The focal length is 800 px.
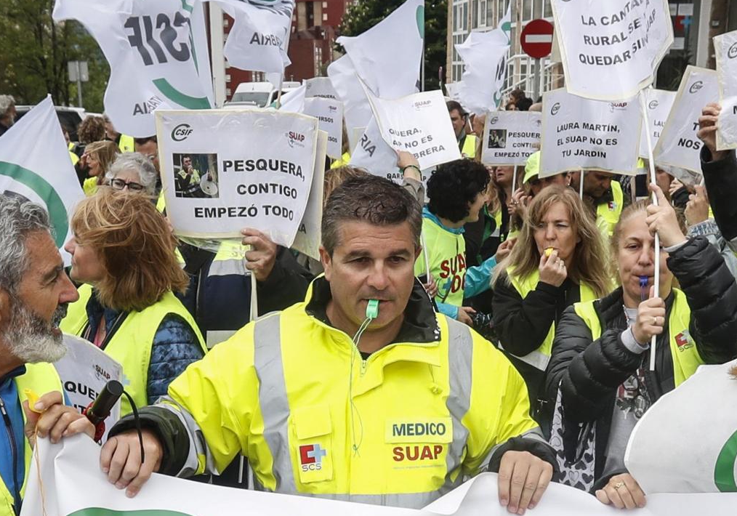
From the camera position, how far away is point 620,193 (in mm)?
6651

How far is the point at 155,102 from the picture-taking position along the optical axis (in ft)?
16.7

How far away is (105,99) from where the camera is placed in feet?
16.4

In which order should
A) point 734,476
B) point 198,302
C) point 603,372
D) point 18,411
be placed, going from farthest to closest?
point 198,302, point 603,372, point 18,411, point 734,476

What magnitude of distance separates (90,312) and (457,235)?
264 centimetres

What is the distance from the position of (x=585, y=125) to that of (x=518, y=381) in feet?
13.0

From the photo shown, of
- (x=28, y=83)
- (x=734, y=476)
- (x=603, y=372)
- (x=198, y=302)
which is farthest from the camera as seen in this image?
(x=28, y=83)

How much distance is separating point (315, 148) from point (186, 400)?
62.5 inches

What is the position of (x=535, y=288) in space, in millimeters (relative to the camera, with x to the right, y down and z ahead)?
(782, 145, 3767)

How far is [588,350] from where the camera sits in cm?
281

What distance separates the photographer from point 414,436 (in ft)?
7.16

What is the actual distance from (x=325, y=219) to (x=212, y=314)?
1.72 metres

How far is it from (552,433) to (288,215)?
142cm

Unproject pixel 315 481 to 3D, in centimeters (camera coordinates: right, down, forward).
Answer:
(-14, 60, 215)

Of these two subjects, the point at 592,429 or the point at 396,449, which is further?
the point at 592,429

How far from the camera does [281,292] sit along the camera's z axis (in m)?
3.71

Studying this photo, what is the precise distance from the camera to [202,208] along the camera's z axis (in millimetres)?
3465

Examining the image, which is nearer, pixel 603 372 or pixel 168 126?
pixel 603 372

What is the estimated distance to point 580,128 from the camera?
591 centimetres

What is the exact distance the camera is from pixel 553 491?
2.10 m

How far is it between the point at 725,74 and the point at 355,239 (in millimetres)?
2635

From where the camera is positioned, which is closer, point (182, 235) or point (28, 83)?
point (182, 235)

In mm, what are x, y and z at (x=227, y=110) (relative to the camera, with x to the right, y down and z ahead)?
(-600, -628, 3442)
